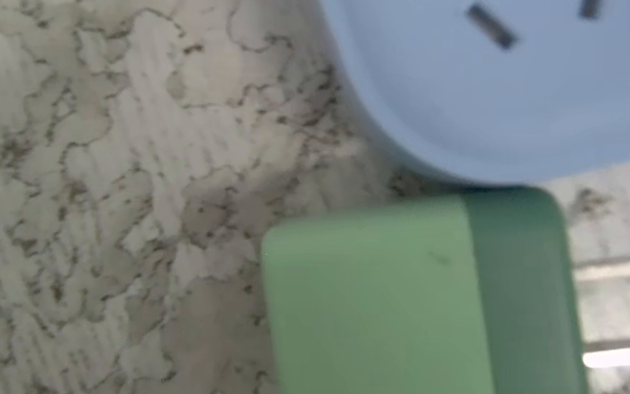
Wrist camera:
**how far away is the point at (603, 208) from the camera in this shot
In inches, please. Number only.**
3.9

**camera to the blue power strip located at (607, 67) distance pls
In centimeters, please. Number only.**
8.7

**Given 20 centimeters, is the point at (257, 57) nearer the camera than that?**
Yep.

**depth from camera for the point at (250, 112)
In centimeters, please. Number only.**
9.9

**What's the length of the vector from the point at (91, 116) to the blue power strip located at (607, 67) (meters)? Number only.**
0.095

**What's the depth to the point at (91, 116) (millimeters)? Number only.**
100

